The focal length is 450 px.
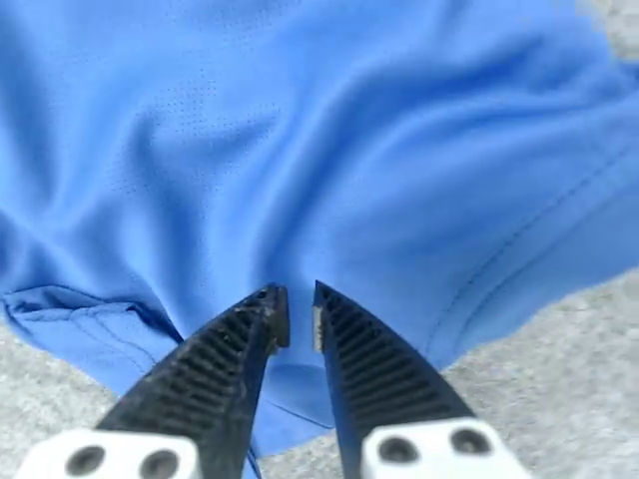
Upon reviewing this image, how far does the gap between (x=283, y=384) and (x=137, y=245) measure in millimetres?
70

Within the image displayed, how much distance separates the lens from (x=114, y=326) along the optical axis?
0.163 metres

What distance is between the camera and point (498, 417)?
0.184 meters

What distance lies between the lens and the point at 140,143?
0.133 meters

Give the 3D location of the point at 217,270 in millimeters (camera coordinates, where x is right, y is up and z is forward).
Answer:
(-32, -12, 148)

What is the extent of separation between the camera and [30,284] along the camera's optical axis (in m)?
0.162

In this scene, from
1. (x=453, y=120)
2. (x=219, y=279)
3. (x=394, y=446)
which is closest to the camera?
(x=394, y=446)

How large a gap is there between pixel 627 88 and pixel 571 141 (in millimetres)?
17

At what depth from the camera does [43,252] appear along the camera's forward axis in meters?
0.154

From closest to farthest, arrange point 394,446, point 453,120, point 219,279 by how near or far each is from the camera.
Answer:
point 394,446 < point 453,120 < point 219,279

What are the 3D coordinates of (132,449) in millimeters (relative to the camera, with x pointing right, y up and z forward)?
(-29, -35, 74)

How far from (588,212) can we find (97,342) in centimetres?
16.7

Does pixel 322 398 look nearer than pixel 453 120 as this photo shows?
No

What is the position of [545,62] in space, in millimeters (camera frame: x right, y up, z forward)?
(57, 42, 112)

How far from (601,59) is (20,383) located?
0.793 feet

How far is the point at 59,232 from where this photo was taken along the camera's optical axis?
0.487 ft

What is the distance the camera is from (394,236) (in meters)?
0.134

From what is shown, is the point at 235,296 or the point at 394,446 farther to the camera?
the point at 235,296

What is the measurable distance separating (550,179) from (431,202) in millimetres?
32

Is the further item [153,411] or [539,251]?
[539,251]

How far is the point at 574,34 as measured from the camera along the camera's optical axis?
0.109m

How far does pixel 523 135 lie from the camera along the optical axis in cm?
11.9

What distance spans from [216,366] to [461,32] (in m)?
0.097
